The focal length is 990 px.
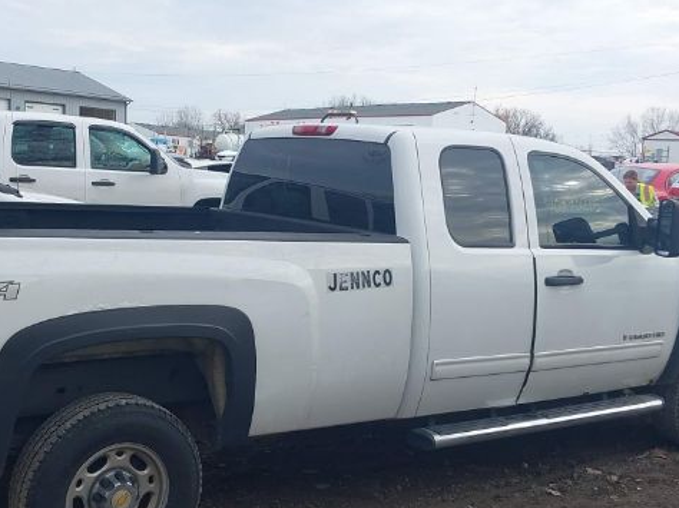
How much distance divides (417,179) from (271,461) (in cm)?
193

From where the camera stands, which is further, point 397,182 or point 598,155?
point 598,155

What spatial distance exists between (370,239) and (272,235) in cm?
60

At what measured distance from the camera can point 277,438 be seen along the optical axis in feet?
17.2

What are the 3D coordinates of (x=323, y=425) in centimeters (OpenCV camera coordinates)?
(-8, 82, 472)

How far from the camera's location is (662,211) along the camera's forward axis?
5.89 metres

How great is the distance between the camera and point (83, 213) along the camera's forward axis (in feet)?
19.0

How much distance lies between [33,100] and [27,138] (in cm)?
2321

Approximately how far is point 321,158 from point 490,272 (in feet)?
3.85

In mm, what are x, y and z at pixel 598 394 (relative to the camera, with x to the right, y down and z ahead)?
(1570, 858, 6164)

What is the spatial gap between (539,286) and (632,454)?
1.74m

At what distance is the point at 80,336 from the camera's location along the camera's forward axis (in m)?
3.78

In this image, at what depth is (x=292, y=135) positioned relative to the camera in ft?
19.3

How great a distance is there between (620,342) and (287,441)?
201 cm

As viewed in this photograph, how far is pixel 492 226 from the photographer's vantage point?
532cm

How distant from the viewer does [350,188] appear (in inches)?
211

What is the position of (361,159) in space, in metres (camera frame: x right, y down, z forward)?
(0.12, -0.51, 5.32)

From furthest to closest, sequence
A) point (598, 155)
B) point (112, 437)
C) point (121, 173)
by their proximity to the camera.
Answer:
point (598, 155), point (121, 173), point (112, 437)

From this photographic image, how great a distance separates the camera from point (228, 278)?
165 inches

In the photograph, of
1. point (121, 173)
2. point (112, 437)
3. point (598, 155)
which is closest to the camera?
point (112, 437)

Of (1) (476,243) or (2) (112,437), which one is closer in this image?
(2) (112,437)

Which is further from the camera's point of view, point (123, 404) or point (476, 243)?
point (476, 243)

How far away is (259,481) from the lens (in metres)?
5.46
